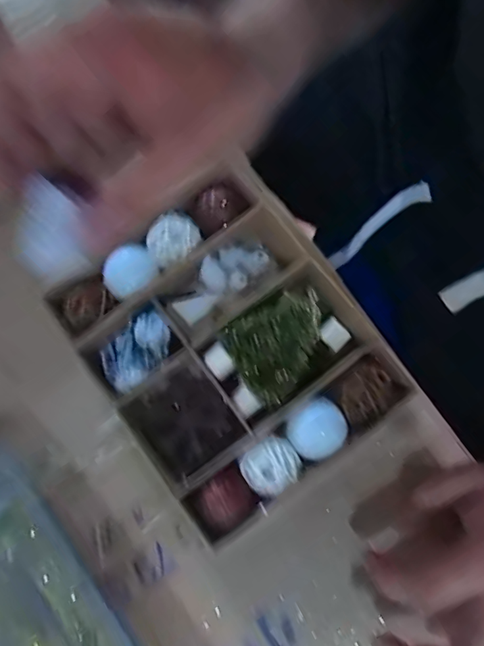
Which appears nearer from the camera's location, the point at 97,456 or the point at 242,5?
the point at 242,5

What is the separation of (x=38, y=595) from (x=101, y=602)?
44mm

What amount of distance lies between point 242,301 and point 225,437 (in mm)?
96

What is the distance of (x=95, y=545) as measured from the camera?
0.339 meters

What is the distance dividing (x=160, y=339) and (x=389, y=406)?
15.5 cm

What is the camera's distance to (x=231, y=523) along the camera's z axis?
0.305 metres

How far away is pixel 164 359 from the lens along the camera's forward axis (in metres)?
0.329

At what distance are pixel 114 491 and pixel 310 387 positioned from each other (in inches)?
6.09

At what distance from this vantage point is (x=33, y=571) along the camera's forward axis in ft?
1.103

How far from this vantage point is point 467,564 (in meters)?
0.276

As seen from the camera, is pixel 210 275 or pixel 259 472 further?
pixel 210 275

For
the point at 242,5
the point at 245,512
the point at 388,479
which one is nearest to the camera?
the point at 242,5

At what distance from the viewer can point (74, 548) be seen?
0.339 meters

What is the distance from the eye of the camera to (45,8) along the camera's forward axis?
16.71 inches

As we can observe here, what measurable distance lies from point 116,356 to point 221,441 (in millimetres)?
91

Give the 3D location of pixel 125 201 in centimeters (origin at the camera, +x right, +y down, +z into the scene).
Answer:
(-5.0, -5.2, 21.4)

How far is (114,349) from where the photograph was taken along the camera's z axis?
1.108 feet

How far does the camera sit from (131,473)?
0.350 meters

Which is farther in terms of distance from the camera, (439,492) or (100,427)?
(100,427)

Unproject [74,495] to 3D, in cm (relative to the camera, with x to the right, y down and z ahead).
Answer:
(-11.6, 11.9, 34.6)

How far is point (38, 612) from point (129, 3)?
355 mm

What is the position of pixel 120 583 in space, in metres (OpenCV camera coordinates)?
(-0.081, 0.173, 0.331)

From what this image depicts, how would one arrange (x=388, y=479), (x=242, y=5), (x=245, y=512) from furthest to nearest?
(x=388, y=479), (x=245, y=512), (x=242, y=5)
